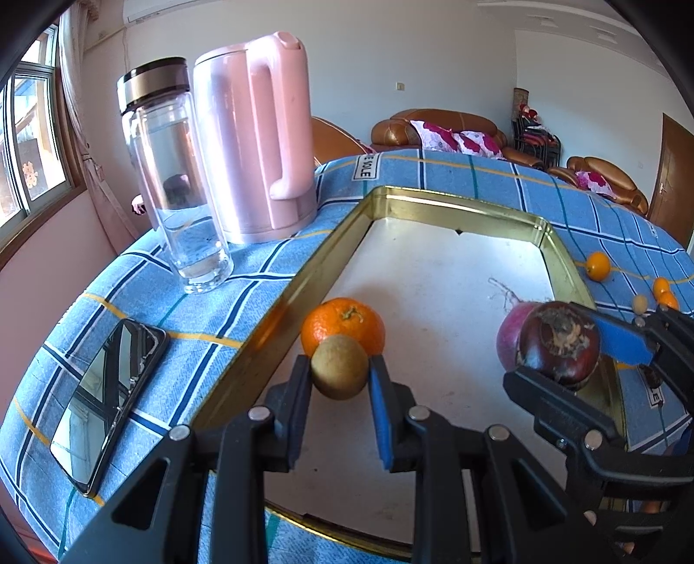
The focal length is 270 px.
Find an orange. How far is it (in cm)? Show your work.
Position in the image: (341, 316)
Endpoints: (301, 327), (383, 326)
Span in pixels = √((383 − 301)² + (327 − 326)²) = 82 px
True span ≈ 4.4 cm
Distance from the camera = focal length × true span ÷ span in pixels = 270 × 4.4 ÷ 82 = 14.5 cm
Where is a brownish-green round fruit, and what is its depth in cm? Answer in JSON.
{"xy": [338, 361], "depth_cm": 10.5}
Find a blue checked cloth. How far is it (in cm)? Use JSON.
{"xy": [138, 286], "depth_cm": 21.7}
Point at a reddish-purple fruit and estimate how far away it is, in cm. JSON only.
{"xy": [509, 332], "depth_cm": 12.5}
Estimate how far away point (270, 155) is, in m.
0.224
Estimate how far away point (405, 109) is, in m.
2.231
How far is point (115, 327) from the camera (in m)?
0.180
